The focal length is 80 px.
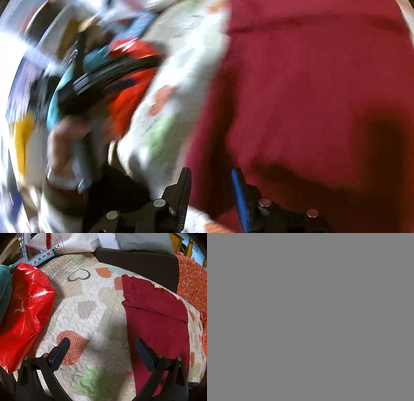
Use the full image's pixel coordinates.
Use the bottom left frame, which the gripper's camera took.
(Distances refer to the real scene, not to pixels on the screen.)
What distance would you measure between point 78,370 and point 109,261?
569 mm

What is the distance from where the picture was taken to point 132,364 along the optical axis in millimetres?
168

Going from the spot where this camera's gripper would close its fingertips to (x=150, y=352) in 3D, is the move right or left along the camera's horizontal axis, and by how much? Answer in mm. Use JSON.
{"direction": "right", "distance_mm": 52}

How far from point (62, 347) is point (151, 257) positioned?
554mm

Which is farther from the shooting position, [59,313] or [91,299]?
[91,299]

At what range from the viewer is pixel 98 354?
0.178 metres

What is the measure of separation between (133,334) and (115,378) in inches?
4.94

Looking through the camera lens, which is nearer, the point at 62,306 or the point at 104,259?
the point at 62,306

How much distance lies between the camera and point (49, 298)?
187 millimetres

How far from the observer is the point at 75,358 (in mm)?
164

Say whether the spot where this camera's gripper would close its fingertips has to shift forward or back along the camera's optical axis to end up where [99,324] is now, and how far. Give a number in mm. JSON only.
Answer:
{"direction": "forward", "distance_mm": 89}

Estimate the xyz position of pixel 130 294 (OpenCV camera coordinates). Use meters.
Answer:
(0.100, -0.079, 0.259)

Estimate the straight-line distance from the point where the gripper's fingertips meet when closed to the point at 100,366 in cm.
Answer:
8.6

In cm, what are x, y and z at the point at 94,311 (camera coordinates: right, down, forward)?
(-2.5, -1.8, 23.9)

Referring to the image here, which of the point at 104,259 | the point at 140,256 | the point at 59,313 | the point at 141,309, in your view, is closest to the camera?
the point at 59,313

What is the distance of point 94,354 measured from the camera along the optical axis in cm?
17.7

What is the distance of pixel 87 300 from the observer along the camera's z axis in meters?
0.256

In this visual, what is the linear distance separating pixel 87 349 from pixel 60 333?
0.083 metres

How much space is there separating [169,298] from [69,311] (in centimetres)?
46.7

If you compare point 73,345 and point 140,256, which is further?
point 140,256

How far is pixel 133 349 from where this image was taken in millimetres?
188

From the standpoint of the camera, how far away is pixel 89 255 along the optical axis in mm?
417

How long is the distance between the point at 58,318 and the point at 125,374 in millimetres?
236

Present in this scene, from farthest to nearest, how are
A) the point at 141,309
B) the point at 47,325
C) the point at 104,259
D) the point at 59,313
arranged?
the point at 104,259, the point at 141,309, the point at 59,313, the point at 47,325

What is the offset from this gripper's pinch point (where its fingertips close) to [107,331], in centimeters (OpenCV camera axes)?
(1.3, 0.3, 8.2)

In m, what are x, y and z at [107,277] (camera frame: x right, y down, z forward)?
(0.021, -0.180, 0.328)

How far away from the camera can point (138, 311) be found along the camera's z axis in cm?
23.7
